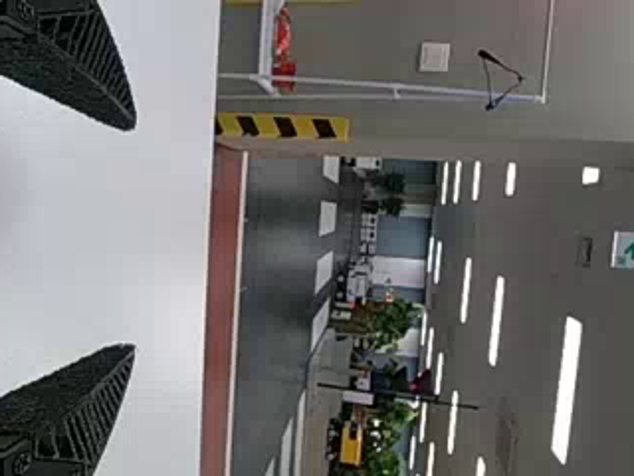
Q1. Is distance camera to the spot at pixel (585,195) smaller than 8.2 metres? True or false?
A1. True.

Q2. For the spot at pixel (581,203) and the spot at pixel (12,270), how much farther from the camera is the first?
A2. 3.57 metres.

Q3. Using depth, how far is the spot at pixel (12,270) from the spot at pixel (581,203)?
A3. 4.36 metres.

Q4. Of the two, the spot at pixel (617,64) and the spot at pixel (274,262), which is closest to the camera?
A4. The spot at pixel (617,64).

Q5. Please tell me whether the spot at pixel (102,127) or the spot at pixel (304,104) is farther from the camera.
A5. The spot at pixel (304,104).

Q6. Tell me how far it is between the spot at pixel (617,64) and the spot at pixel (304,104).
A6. 1.32 metres.

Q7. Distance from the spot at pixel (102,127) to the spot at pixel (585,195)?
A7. 4.27 metres.

